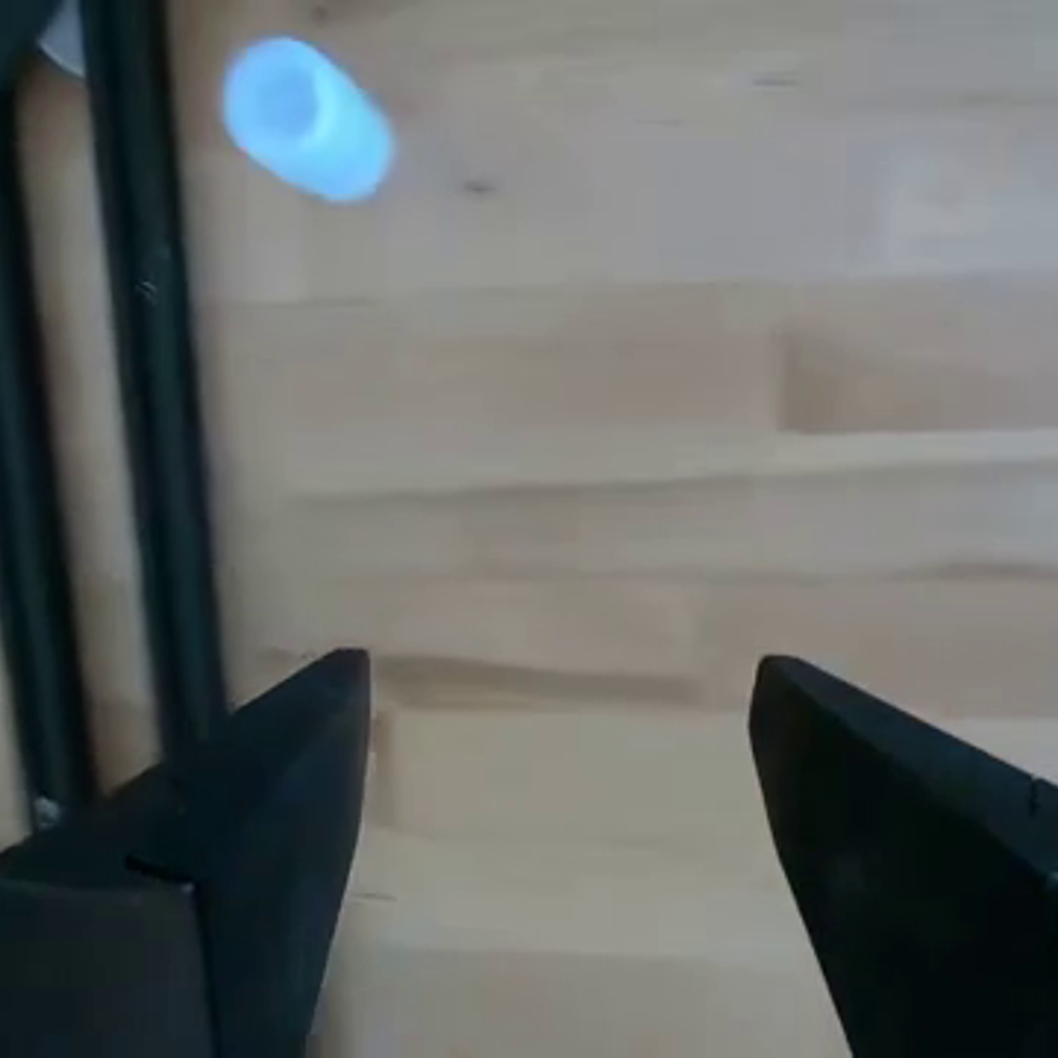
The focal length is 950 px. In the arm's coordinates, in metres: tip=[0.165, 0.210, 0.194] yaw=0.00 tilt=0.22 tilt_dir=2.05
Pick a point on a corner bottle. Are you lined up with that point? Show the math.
Corner bottle: at (301, 119)
Spot straight below the gripper: (577, 496)
Gap right in the image ≈ -0.074 m
Gap up in the image ≈ 0.107 m
Image right, in the arm's axes = (cos(yaw), sin(yaw)) = (cos(0.00), sin(0.00)) = (1.000, 0.000)
Image up, in the arm's axes = (-sin(yaw), cos(yaw)) = (0.000, 1.000)
Move = gap right * image right + gap up * image up = -0.074 * (1.000, 0.000) + 0.107 * (0.000, 1.000) = (-0.074, 0.107) m
Goal = tip + move = (0.165, 0.210) + (-0.074, 0.107) = (0.091, 0.317) m
Length of the move = sqrt((-0.074)^2 + 0.107^2) = 0.130 m
Lined up (within 0.02 m)? 0.130 >= 0.02, so no
